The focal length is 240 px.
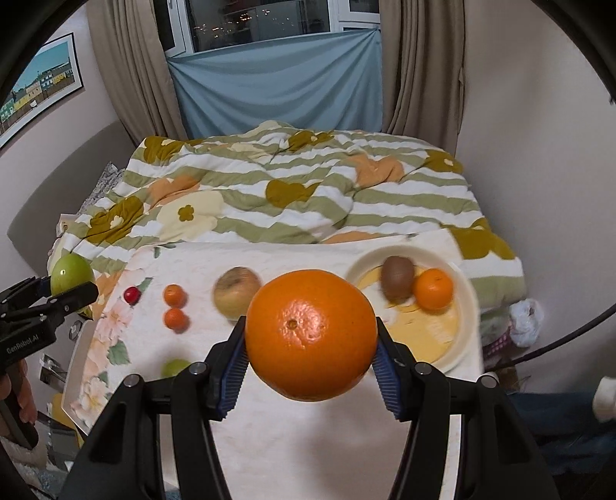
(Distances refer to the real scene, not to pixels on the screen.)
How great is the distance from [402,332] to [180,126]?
1.649m

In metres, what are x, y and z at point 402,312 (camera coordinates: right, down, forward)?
(0.127, 0.067, 0.300)

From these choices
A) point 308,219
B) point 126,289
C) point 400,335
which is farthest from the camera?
point 308,219

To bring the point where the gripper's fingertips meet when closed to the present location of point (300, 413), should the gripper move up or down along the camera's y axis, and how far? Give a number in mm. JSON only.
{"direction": "down", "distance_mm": 140}

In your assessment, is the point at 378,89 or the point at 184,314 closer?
the point at 184,314

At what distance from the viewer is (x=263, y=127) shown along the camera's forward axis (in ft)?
3.707

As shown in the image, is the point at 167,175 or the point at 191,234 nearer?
the point at 191,234

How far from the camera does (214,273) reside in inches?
14.87

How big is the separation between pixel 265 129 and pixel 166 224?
0.744 meters

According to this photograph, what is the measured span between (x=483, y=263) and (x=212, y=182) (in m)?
0.970

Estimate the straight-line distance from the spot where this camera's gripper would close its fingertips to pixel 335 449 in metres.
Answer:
0.193

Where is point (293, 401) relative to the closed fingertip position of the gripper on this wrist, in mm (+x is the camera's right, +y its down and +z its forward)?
(-19, 128, 118)

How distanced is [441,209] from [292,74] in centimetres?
114.5

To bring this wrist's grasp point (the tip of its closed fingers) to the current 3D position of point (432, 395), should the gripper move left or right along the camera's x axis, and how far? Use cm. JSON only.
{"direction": "right", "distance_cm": 3.7}

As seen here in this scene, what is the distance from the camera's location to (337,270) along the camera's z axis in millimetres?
362

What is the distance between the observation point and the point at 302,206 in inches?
26.15

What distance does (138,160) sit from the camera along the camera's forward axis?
881 mm

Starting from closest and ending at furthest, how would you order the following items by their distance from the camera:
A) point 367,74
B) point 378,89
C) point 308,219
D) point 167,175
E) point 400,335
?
point 400,335
point 308,219
point 167,175
point 367,74
point 378,89

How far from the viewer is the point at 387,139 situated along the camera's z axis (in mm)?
1039

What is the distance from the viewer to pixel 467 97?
769 millimetres

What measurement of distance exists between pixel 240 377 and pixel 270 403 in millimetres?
203

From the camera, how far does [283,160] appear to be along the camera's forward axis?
3.193 ft

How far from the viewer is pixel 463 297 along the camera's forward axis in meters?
0.282

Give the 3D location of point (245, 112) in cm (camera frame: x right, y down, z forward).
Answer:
(-41.0, -97.6, 127.1)

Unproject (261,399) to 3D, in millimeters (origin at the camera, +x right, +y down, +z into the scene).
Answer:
(-58, 166, 251)

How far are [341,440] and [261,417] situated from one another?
0.099 metres

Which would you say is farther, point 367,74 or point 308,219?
point 367,74
